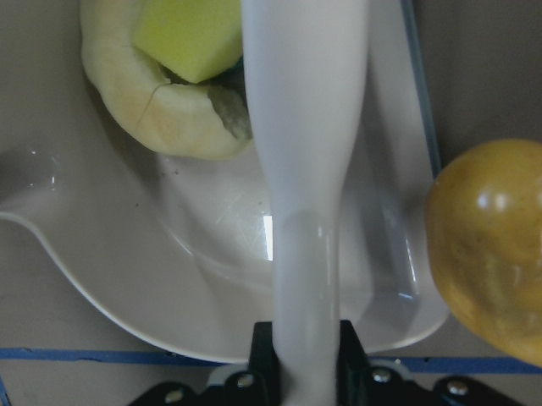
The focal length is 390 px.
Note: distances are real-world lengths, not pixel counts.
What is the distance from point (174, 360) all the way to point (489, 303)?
0.652 ft

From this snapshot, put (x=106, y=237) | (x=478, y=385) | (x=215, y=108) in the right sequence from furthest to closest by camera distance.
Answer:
(x=106, y=237), (x=215, y=108), (x=478, y=385)

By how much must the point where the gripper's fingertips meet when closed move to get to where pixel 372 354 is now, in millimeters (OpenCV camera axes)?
(43, 25, 55)

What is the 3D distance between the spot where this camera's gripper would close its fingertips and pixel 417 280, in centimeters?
7.3

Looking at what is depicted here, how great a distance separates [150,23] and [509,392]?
9.66 inches

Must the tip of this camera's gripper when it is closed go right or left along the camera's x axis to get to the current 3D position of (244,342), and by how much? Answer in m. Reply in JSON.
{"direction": "left", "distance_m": 0.026}

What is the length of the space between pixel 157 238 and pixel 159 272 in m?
0.02

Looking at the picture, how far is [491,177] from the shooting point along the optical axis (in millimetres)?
136

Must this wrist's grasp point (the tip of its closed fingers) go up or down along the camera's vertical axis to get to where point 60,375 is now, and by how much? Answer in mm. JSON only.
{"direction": "down", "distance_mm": 72}

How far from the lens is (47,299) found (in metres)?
0.28

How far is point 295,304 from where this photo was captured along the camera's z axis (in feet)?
0.41

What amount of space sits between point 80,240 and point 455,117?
0.583 ft

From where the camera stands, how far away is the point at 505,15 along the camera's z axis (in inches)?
6.12

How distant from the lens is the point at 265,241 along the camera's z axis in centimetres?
21.2

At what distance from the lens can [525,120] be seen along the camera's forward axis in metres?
0.16

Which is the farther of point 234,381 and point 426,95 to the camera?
point 426,95

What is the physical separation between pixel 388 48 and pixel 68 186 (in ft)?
0.54

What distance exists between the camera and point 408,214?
18.9 cm

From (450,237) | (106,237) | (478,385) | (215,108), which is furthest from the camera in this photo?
(106,237)

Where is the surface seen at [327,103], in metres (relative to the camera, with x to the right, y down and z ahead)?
(0.016, -0.029, 0.113)

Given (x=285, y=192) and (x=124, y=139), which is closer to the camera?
(x=285, y=192)

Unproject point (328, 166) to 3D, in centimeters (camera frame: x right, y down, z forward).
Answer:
(1.7, -1.2, 11.8)

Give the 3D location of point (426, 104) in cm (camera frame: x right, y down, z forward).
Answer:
(6.8, -4.4, 17.3)

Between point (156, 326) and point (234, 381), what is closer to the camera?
point (234, 381)

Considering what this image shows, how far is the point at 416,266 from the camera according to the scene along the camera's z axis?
195mm

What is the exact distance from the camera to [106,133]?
0.22 meters

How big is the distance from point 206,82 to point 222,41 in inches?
0.98
